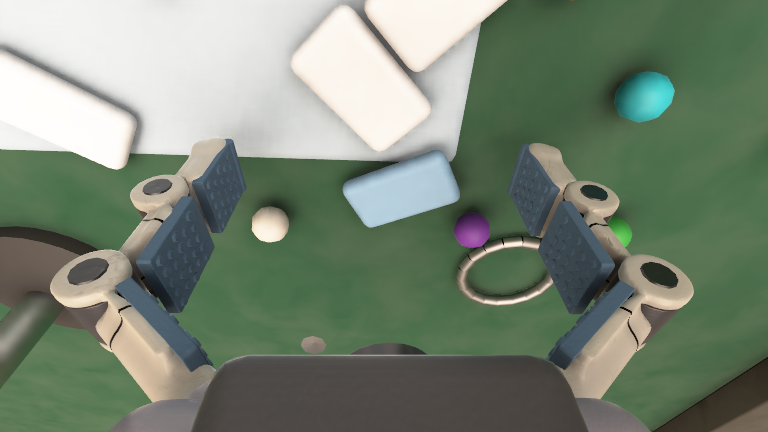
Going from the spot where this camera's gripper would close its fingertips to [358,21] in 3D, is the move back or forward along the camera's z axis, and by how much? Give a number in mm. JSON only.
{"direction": "back", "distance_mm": 23}

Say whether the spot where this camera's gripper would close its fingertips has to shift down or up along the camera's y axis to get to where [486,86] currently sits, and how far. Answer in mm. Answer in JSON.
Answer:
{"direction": "up", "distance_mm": 30}

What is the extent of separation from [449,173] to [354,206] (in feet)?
0.152

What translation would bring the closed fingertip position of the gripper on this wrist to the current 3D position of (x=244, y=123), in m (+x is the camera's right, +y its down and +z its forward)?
(-0.056, -0.018, 0.008)

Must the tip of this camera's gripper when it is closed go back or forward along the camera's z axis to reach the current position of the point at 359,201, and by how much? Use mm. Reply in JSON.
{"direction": "forward", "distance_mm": 25}

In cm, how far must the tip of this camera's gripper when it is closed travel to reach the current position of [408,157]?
2.4

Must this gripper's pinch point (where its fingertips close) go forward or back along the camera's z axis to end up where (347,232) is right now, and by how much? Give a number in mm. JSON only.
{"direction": "forward", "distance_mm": 52}

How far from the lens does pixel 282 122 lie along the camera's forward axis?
0.480 feet

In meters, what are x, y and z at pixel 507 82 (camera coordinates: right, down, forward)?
(0.048, -0.052, 0.137)

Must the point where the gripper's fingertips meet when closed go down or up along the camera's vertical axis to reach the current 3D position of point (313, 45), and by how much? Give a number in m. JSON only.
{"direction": "up", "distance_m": 0.037}

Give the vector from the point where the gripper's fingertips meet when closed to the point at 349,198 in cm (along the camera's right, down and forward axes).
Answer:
(-1.4, 1.2, 2.4)

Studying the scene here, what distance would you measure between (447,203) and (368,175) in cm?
3.9

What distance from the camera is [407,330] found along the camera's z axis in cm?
25.5

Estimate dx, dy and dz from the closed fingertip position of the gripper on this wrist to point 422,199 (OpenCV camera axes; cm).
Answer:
(2.0, 1.2, 2.3)

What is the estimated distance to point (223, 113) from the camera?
14.4 cm

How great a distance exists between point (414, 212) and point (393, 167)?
0.026m

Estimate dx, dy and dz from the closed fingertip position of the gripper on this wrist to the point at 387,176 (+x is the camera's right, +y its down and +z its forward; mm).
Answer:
(4, 3, 16)

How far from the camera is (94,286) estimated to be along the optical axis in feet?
0.254

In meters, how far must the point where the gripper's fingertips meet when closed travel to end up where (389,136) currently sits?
0.012

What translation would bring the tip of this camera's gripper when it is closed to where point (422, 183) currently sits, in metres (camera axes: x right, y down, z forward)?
(0.019, 0.006, 0.017)
